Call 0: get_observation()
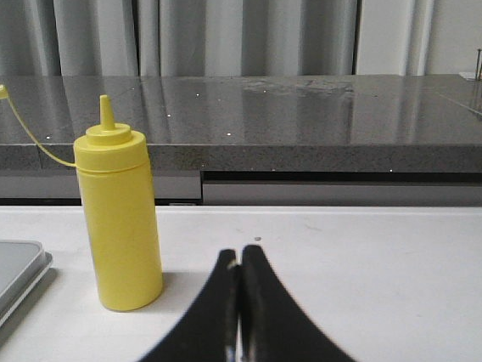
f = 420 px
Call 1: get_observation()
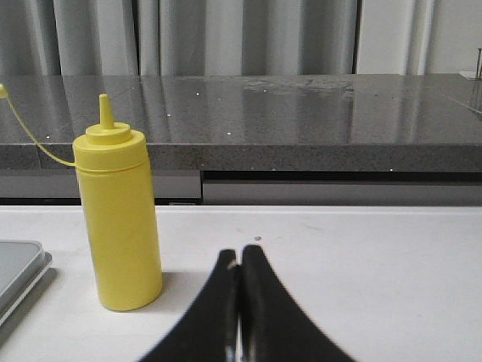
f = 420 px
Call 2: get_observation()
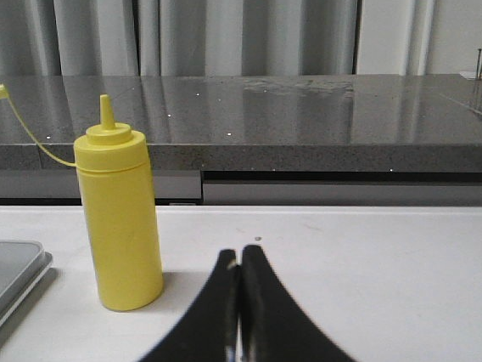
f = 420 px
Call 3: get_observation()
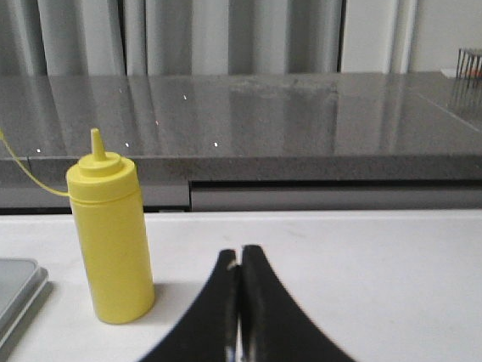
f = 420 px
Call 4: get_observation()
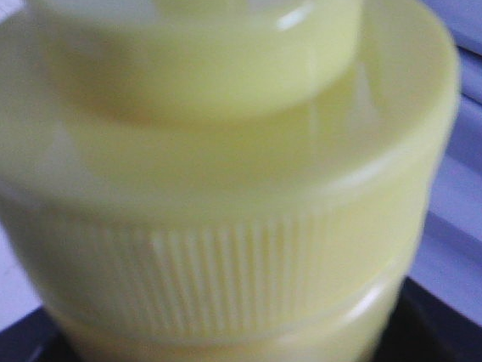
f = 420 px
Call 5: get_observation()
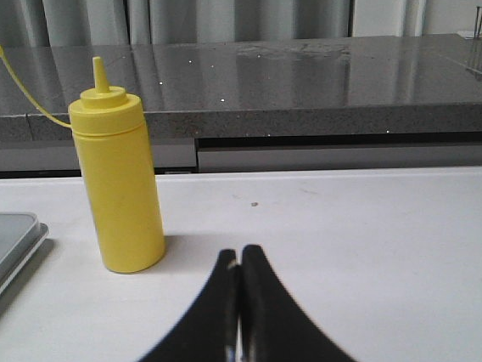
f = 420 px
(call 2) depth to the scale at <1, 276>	40.5 cm
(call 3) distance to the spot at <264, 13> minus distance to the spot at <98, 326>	70.6 cm
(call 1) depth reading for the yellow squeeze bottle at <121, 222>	36.6 cm
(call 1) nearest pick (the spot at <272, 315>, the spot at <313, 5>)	the spot at <272, 315>
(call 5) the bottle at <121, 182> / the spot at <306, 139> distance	32.4 cm
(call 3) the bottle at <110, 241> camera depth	38.5 cm
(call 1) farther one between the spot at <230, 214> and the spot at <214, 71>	the spot at <214, 71>
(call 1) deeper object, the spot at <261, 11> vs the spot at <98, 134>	the spot at <261, 11>
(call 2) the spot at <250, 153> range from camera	57.4 cm
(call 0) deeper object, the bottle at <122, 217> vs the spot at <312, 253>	the spot at <312, 253>
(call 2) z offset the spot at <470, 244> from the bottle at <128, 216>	14.3 cm
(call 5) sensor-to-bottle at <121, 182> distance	35.9 cm
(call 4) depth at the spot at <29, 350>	4.8 cm
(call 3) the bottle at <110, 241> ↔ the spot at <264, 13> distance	93.3 cm
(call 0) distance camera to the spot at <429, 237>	52.7 cm
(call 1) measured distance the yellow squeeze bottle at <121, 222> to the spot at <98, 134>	7.8 cm
